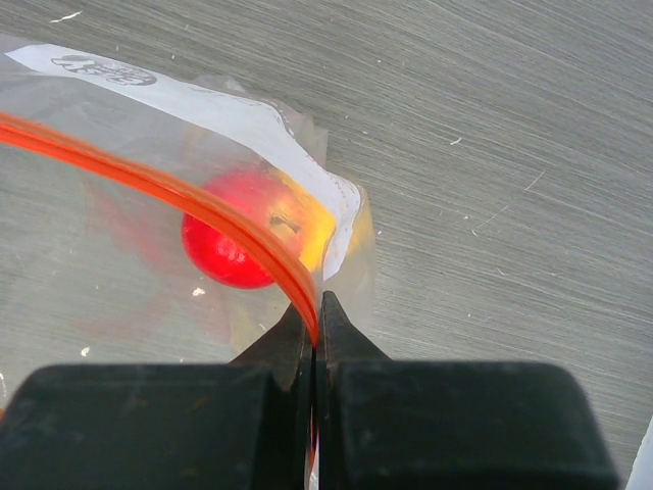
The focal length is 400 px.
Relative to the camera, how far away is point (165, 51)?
0.325 meters

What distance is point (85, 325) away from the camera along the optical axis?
0.336 m

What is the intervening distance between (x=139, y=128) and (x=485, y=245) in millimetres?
333

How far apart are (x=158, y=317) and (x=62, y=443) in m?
0.341

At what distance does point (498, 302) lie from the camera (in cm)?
40.1

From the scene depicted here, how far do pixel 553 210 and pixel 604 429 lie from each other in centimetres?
25.4

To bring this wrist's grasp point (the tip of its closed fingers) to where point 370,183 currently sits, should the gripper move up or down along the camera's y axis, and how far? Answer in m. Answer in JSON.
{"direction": "up", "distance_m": 0.078}

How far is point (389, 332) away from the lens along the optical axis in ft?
1.260

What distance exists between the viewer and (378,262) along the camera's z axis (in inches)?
14.76

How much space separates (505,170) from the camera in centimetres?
38.7

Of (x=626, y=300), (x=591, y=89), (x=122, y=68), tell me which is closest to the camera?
(x=122, y=68)

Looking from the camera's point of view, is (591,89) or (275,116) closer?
(275,116)

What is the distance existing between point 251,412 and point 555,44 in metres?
0.468

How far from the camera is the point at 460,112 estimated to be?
1.226ft

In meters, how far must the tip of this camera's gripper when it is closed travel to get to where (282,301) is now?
0.218

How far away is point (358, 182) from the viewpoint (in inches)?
14.29

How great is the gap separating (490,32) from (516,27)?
1.11 inches

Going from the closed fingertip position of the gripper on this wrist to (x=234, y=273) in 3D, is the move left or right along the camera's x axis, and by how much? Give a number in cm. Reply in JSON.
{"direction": "left", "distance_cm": 5.6}

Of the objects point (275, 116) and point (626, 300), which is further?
point (626, 300)

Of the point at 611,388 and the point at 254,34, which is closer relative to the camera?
the point at 254,34

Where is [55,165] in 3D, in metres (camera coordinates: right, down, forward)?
(-0.214, -0.068, 0.320)

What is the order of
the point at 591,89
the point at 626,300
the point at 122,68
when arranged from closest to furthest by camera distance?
the point at 122,68
the point at 591,89
the point at 626,300

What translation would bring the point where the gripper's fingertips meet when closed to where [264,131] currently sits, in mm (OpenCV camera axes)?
(-46, -120, 196)

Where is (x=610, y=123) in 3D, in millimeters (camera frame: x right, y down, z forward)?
(293, -128, 401)

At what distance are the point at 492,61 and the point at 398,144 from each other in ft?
0.397

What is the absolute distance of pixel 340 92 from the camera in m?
0.353

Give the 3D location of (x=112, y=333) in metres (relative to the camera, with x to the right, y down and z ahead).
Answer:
(-0.178, 0.071, 0.340)
